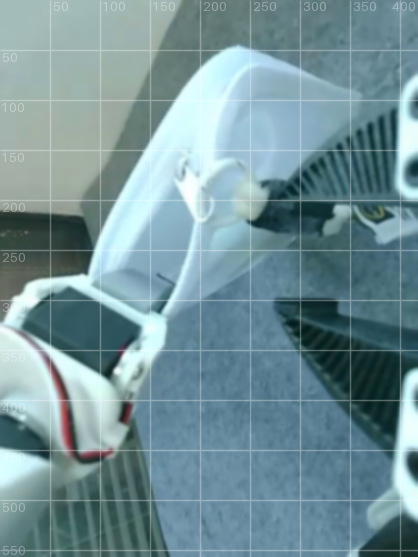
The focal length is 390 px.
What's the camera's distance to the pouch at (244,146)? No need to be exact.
147 mm.
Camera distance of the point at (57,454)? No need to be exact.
111 mm.
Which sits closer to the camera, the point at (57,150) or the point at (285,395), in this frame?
The point at (285,395).
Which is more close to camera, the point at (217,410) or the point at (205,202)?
The point at (205,202).
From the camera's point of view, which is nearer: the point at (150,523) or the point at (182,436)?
The point at (182,436).
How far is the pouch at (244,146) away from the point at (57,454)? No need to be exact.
119 mm.
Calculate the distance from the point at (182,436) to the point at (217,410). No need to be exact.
90 mm.
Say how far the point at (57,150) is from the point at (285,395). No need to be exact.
504 mm.
